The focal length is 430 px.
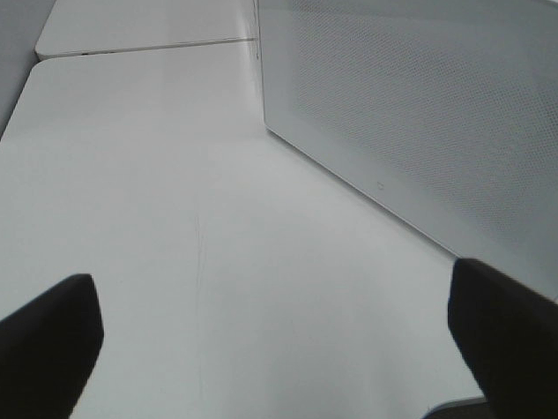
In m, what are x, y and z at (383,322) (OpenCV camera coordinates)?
(0.093, 0.100, 0.392)

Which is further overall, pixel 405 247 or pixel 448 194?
pixel 405 247

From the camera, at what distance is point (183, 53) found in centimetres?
70.5

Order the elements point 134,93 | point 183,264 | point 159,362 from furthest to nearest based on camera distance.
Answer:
point 134,93
point 183,264
point 159,362

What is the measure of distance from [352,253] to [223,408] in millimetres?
185

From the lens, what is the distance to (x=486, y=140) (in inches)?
12.78

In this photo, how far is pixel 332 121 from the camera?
449 millimetres

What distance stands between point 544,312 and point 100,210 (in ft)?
1.56

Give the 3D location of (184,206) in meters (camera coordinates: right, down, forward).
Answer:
(-0.106, -0.003, 0.489)

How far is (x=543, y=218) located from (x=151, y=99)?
0.51 meters

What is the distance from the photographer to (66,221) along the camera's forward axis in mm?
482

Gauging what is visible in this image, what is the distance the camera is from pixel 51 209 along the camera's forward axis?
0.49 m

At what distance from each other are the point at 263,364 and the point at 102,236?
0.729ft

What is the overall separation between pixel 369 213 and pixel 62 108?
0.46 metres

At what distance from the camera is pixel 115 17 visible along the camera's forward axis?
79.8cm

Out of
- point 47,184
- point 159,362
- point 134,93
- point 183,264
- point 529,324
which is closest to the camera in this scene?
point 529,324

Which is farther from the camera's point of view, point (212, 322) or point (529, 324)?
point (212, 322)

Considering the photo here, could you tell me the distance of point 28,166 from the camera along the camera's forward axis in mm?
543

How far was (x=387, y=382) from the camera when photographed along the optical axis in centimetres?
35.9

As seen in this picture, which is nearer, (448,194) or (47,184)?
(448,194)

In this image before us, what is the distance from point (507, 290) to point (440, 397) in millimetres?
292

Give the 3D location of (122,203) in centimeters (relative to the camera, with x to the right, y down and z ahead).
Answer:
(-17.8, -0.7, 49.6)

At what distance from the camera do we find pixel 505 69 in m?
0.28
